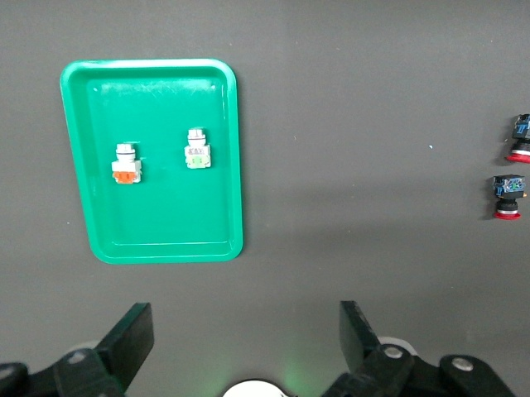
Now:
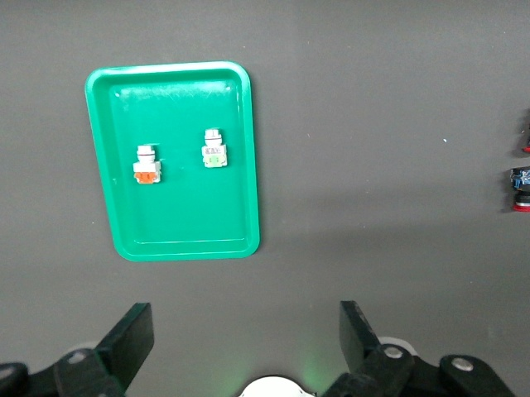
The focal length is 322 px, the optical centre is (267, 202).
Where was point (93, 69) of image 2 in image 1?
[70, 61]
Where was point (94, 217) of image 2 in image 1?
[70, 217]
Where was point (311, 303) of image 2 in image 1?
[294, 308]
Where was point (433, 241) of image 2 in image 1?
[416, 246]
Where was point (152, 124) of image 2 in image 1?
[133, 121]
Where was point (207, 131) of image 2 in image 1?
[190, 130]
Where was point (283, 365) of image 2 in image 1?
[264, 369]
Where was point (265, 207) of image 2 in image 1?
[249, 209]
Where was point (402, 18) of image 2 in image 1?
[392, 22]
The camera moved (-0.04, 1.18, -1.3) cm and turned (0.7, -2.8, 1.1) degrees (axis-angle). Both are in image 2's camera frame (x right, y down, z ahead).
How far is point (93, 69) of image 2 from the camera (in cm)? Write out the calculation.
In image 1: (70, 61)
Lens distortion: small
With the camera's turn undone = (70, 61) rotated by (-0.7, 2.8, -1.1) degrees = (89, 73)
Parallax in x = 89 - 93 = -4 px, too small to triangulate
Depth ≈ 52.4 cm
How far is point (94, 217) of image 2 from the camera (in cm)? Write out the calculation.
In image 1: (70, 217)
Lens distortion: small
With the camera's turn undone = (70, 217) rotated by (-0.7, 2.8, -1.1) degrees = (91, 224)
Parallax in y = 224 - 217 = 7 px, too small to triangulate
Depth ≈ 59.4 cm
